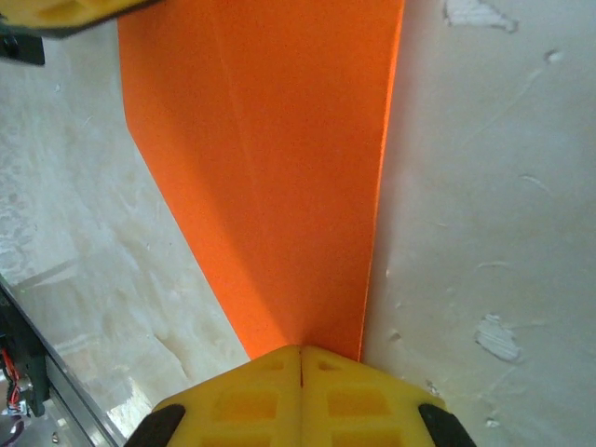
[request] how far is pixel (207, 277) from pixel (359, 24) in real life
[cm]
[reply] 8.4 cm.
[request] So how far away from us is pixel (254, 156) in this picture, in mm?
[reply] 95 mm.
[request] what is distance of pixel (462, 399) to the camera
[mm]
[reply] 70 mm.
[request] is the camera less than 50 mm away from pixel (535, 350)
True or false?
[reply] False.
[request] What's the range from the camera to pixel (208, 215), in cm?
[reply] 11.3 cm.
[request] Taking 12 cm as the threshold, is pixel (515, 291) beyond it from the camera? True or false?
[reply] False.
